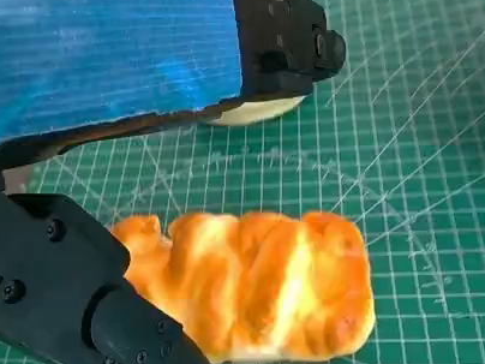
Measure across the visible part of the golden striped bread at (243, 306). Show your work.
Actual size ≈ 5.5 cm
Edge pixels: (242, 215), (245, 363)
Size in the image = √((245 - 242)² + (363 - 215)²) = 148 px
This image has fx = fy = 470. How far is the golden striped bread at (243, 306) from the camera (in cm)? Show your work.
Depth = focal length × actual size / size in the image = 470 × 5.5 / 148 = 17.5 cm
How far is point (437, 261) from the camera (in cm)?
20.2
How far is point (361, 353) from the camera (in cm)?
18.9
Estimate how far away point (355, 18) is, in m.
0.290
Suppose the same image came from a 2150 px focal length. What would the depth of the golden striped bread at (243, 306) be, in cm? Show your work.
Depth = focal length × actual size / size in the image = 2150 × 5.5 / 148 = 79.9 cm
